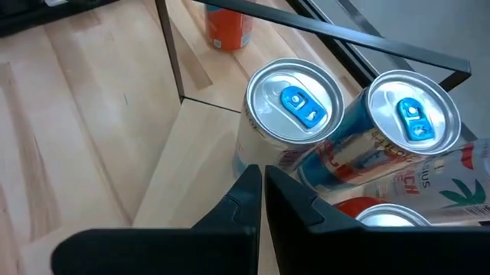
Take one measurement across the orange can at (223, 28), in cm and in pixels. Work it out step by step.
Real span ~ 6.1 cm
Edges: (206, 24), (250, 36)
Apparent span = sqrt((250 - 206)**2 + (36 - 24)**2) = 46 px
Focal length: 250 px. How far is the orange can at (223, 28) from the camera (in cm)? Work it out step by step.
Depth = focal length * real span / apparent span = 250 * 6.1 / 46 = 33.2 cm
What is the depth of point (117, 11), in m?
0.375
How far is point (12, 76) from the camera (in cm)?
31.9
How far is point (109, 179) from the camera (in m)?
0.280
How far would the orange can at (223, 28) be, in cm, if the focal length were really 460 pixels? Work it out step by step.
Depth = focal length * real span / apparent span = 460 * 6.1 / 46 = 61.0 cm
